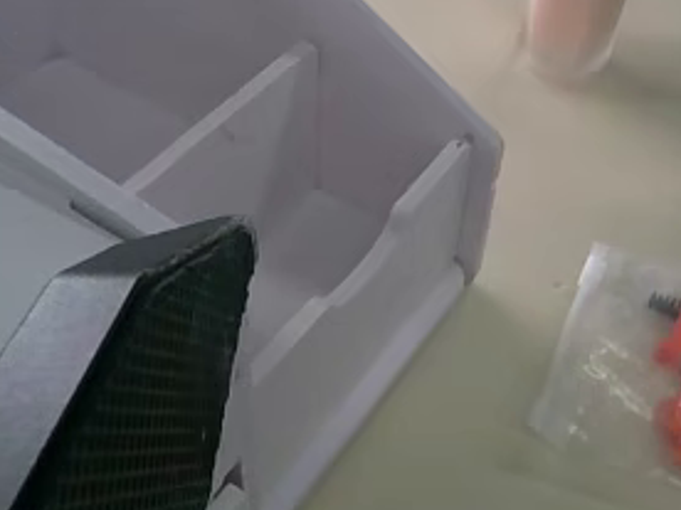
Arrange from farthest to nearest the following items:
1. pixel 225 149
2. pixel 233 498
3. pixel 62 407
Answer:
pixel 225 149
pixel 233 498
pixel 62 407

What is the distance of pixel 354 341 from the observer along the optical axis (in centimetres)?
25.9

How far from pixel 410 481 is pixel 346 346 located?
0.163 ft

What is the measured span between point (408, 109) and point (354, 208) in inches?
2.15

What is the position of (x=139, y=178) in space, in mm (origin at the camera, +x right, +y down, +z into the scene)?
(-48, -19, 246)

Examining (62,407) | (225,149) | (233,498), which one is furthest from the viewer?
(225,149)

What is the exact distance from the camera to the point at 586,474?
10.95 inches

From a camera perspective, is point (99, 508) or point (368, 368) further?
point (368, 368)

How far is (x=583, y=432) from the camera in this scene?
0.286 metres

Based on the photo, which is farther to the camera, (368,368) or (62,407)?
(368,368)

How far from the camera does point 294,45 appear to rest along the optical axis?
280mm

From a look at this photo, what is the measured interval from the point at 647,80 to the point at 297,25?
0.177 m

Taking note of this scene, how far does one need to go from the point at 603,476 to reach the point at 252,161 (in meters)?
0.133

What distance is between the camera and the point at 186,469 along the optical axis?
8.7cm

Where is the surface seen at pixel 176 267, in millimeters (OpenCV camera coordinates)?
(-13, 1, 86)

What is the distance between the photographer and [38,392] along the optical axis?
0.070 meters

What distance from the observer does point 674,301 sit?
1.030ft

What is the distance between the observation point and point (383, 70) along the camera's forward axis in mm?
270

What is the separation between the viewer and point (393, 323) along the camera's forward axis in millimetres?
280

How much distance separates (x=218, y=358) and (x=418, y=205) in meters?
0.162

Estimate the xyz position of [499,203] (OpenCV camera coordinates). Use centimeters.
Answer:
(5.7, -1.8, 34.5)

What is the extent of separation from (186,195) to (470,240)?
0.088 m
